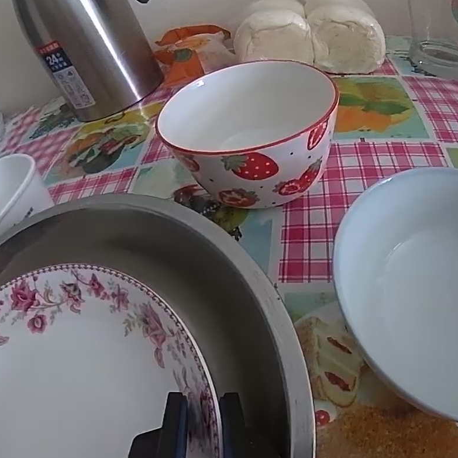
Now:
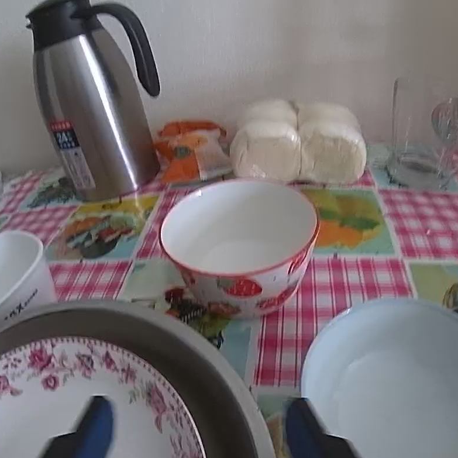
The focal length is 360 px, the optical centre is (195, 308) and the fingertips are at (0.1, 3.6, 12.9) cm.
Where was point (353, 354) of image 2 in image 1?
[396, 235]
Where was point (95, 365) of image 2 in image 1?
[83, 295]
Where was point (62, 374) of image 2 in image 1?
[48, 311]
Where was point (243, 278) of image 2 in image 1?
[254, 153]
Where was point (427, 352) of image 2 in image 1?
out of view
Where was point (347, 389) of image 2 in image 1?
[391, 278]
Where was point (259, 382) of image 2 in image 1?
[285, 279]
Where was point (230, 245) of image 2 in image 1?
[242, 129]
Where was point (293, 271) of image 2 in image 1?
[313, 145]
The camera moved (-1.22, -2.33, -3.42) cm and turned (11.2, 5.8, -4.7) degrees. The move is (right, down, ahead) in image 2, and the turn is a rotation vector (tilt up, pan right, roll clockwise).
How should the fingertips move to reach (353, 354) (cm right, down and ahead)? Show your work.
In image 1: (396, 235)
Lens distortion: too large to triangulate
Depth by eye ≈ 18.8 cm
Right of the camera ≈ 8.9 cm
Down from the camera ≈ 2.6 cm
From the fingertips = (right, down, depth) - fingertips = (8.9, 2.6, 18.8) - (0.1, 3.6, 12.9) = (8.8, -1.0, 5.9) cm
Between the fingers? no
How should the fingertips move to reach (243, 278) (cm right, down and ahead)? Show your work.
In image 1: (254, 153)
Lens distortion: too large to triangulate
Depth by eye ≈ 21.1 cm
Right of the camera = (x - centre x) * depth / focal length = (243 - 195) * 21.1 / 360 = 2.8 cm
Down from the camera = (y - centre y) * depth / focal length = (278 - 308) * 21.1 / 360 = -1.8 cm
From the fingertips = (right, down, depth) - fingertips = (2.8, -1.8, 21.1) - (0.1, 3.6, 12.9) = (2.7, -5.4, 8.2) cm
Between the fingers? no
